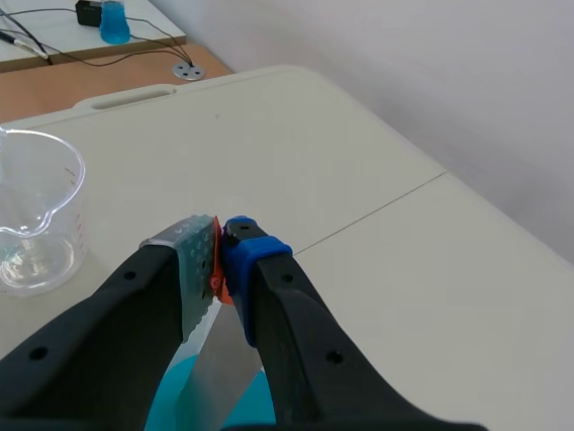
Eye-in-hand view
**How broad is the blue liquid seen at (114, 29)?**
5.6 cm.

